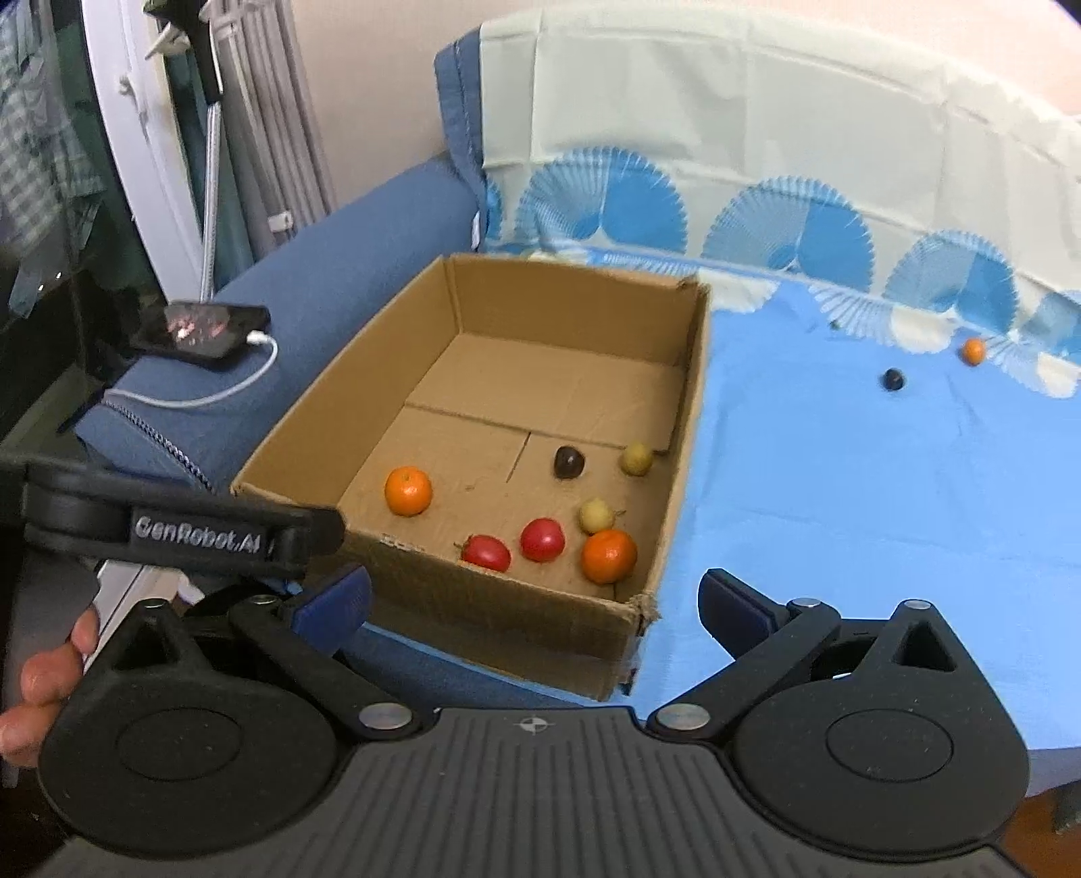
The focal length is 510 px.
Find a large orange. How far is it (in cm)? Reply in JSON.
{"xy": [609, 553], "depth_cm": 32.4}
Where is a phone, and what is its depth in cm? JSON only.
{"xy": [204, 333], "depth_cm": 36.8}
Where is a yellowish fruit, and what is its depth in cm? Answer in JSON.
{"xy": [636, 458], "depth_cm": 40.3}
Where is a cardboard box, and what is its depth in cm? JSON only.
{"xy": [493, 364], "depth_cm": 52.8}
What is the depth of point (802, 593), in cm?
34.4
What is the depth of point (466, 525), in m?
0.388
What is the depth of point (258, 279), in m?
0.464
